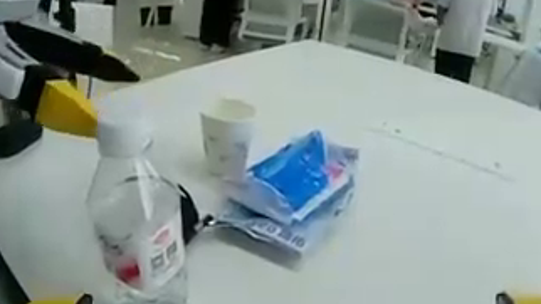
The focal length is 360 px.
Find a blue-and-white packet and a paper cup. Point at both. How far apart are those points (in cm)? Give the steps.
Blue-and-white packet: at (294, 183), depth ~ 38.4 cm
Paper cup: at (229, 140), depth ~ 42.2 cm
Difference in the image plane ~ 9.2 cm
Depth difference = 42.2 - 38.4 = 3.8 cm
Total distance = sqrt(difference in the image plane**2 + depth difference**2) = sqrt(9.2**2 + 3.8**2) = 10.0 cm
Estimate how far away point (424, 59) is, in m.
2.71
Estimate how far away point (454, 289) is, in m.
0.31
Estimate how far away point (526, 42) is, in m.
4.28
